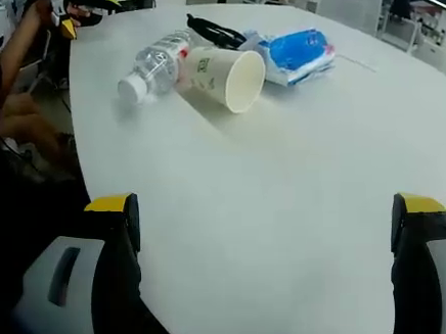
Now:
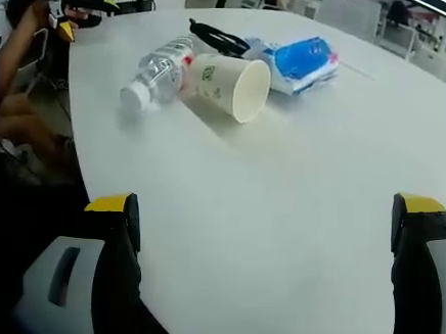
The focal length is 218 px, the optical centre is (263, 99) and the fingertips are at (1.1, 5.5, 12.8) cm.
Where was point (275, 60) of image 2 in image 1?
[270, 52]
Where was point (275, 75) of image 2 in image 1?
[270, 66]
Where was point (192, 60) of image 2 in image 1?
[188, 53]
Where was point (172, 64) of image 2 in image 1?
[168, 57]
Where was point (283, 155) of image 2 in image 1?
[278, 145]
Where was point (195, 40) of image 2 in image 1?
[192, 34]
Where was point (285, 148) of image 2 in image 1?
[280, 138]
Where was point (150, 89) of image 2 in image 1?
[147, 81]
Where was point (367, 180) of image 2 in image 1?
[366, 173]
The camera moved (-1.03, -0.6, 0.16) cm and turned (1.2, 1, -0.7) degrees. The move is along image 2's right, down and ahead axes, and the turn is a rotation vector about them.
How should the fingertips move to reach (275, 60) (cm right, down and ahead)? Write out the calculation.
Same point in image 1: (270, 52)
Lens distortion: small
With the camera's turn undone = (270, 52) rotated by (-1.2, -1, 0.7) degrees = (267, 57)
Shift in x = 267 - 275 = -8 px, too small to triangulate
Depth by eye: about 29.2 cm
Right of the camera = (x - centre x) * depth / focal length = (275 - 263) * 29.2 / 218 = 1.6 cm
Down from the camera = (y - centre y) * depth / focal length = (60 - 99) * 29.2 / 218 = -5.2 cm
Offset = (right, down, depth) - fingertips = (1.6, -5.2, 29.2) - (1.1, 5.5, 12.8) = (0.5, -10.7, 16.4) cm
If I closed now, would that point be between the fingertips? no
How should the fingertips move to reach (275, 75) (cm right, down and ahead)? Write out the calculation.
Same point in image 1: (270, 66)
Lens distortion: small
With the camera's turn undone = (270, 66) rotated by (-1.2, -1, 0.7) degrees = (267, 71)
Shift in x = 267 - 275 = -8 px, too small to triangulate
Depth by eye: about 28.5 cm
Right of the camera: about 1.6 cm
Down from the camera: about -3.3 cm
Offset = (right, down, depth) - fingertips = (1.6, -3.3, 28.5) - (1.1, 5.5, 12.8) = (0.5, -8.8, 15.7) cm
If I closed now, would that point be between the fingertips? no
